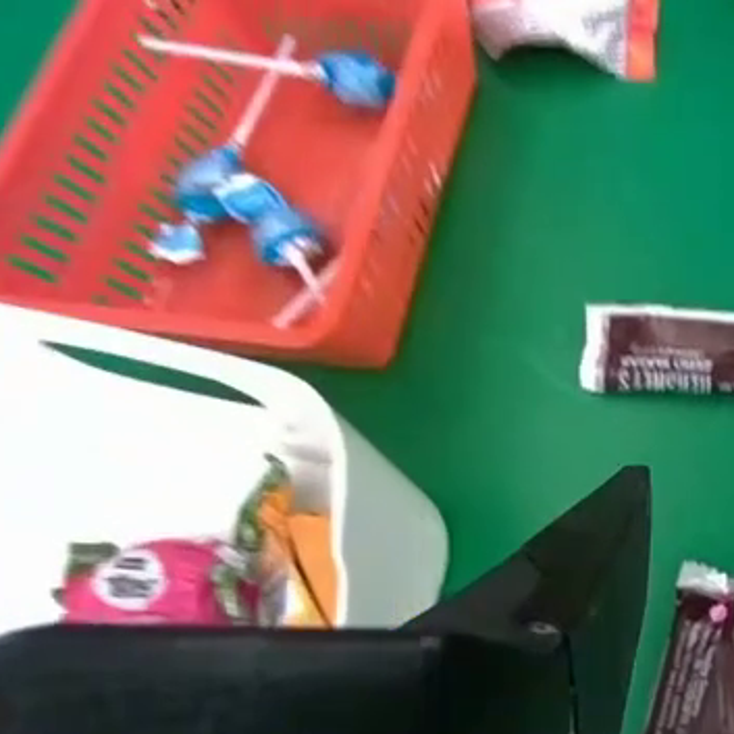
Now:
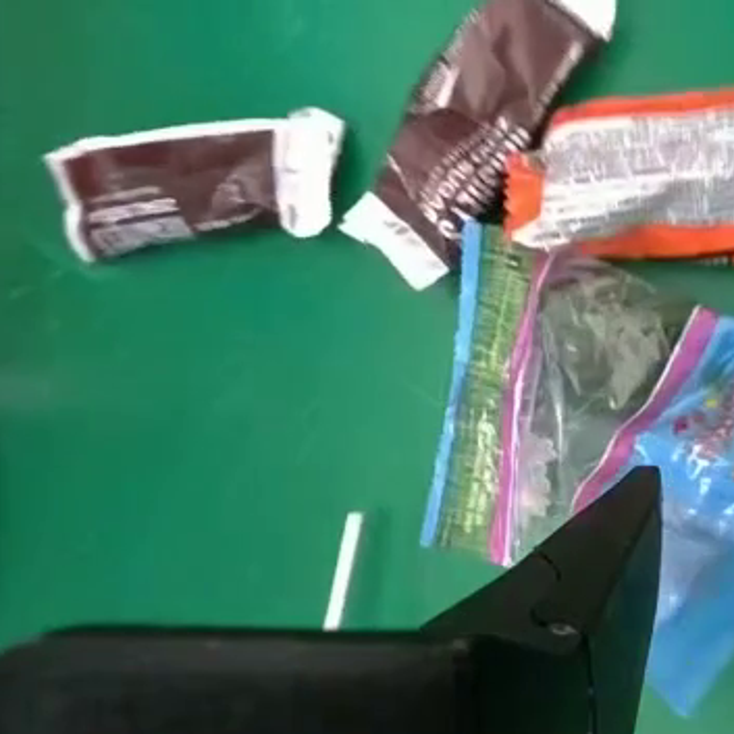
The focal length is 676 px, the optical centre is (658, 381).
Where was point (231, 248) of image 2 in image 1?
[723, 404]
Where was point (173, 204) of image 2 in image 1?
[709, 366]
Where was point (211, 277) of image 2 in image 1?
[702, 423]
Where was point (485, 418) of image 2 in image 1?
out of view
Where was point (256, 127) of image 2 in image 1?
out of view
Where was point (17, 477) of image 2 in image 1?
[493, 553]
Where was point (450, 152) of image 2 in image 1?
out of view
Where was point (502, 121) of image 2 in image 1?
out of view
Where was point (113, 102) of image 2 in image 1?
[628, 275]
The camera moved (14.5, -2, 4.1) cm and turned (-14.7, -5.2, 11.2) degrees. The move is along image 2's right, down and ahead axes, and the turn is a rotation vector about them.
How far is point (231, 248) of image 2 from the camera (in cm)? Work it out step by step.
Match in image 1: (723, 404)
Lens distortion: small
Corrected for the turn = (723, 404) rotated by (14.7, 5.2, -11.2) degrees = (774, 208)
Disparity in x = 774 − 231 = 543 px
Pixels from centre = 774 − 658 = 116 px
Depth = (focal length × move right − pixels from centre × move ahead) ÷ disparity = (676 × 14.5 − 116 × 4.1) ÷ 543 = (9802 − 475.6) ÷ 543 = 9326.4 ÷ 543 = 17.2 cm
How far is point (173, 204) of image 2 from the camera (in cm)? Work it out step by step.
Match in image 1: (709, 366)
Lens distortion: small
Corrected for the turn = (709, 366) rotated by (14.7, 5.2, -11.2) degrees = (753, 171)
Disparity in x = 753 − 173 = 580 px
Pixels from centre = 753 − 658 = 95 px
Depth = (focal length × move right − pixels from centre × move ahead) ÷ disparity = (676 × 14.5 − 95 × 4.1) ÷ 580 = (9802 − 389.5) ÷ 580 = 9412.5 ÷ 580 = 16.2 cm
